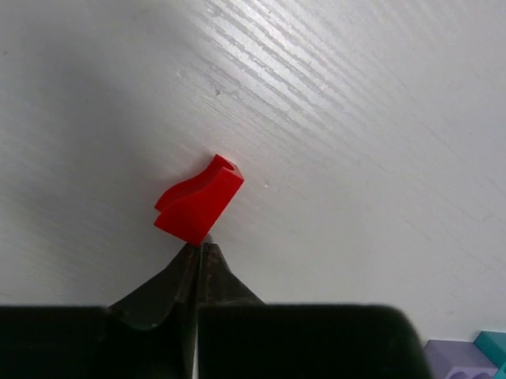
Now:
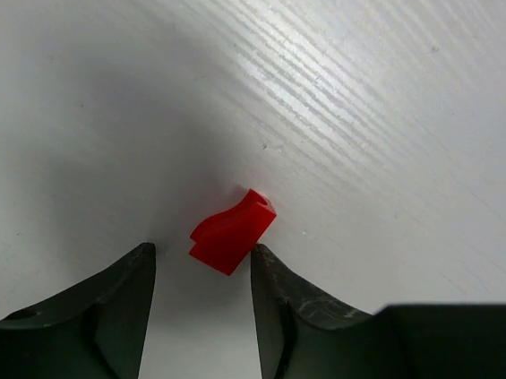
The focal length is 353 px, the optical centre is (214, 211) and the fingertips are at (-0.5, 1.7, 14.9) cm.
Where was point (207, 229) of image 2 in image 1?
[172, 198]
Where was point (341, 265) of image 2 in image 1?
[306, 218]
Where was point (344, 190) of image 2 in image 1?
[305, 137]
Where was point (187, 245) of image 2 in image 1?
[151, 213]
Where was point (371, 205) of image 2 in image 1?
[333, 152]
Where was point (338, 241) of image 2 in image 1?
[301, 192]
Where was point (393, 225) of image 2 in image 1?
[357, 172]
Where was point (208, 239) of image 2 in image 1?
[173, 209]
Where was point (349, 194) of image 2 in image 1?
[310, 142]
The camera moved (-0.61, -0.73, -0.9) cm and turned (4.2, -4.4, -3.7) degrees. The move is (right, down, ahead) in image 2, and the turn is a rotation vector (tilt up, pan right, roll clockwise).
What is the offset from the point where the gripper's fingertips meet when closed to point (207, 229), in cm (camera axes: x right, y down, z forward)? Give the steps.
Same point in image 1: (172, 198)
Lens distortion: small
Corrected for the turn = (172, 198) rotated by (-4.2, 4.4, 3.7) degrees = (199, 222)
Disparity in x = 199 − 207 = -8 px, too small to triangulate
Depth ≈ 14.3 cm
Right of the camera = (x − centre x) × depth ÷ focal length = (207 − 214) × 14.3 ÷ 353 = -0.3 cm
Down from the camera = (y − centre y) × depth ÷ focal length = (229 − 211) × 14.3 ÷ 353 = 0.7 cm
Offset = (right, down, depth) − fingertips = (-0.3, 0.7, 14.3) − (-0.5, 1.7, 14.9) = (0.2, -1.0, -0.6) cm
Between the fingers? maybe
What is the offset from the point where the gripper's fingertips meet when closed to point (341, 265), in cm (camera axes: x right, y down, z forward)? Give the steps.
Same point in image 1: (306, 218)
Lens distortion: small
Corrected for the turn = (306, 218) rotated by (-4.2, 4.4, 3.7) degrees = (335, 251)
Disparity in y = 251 − 265 = -14 px
Pixels from centre = 251 − 211 = 40 px
Depth = (focal length × move down − pixels from centre × move ahead) ÷ disparity = (353 × (-0.73) − 40 × (-0.9)) ÷ (-14) = (-257.69 − (-36)) ÷ (-14) = -221.69 ÷ (-14) = 15.8 cm
Right of the camera = (x − centre x) × depth ÷ focal length = (341 − 214) × 15.8 ÷ 353 = 5.7 cm
Down from the camera = (y − centre y) × depth ÷ focal length = (265 − 211) × 15.8 ÷ 353 = 2.4 cm
Offset = (right, down, depth) − fingertips = (5.7, 2.4, 15.8) − (-0.5, 1.7, 14.9) = (6.2, 0.7, 0.9) cm
Between the fingers? no
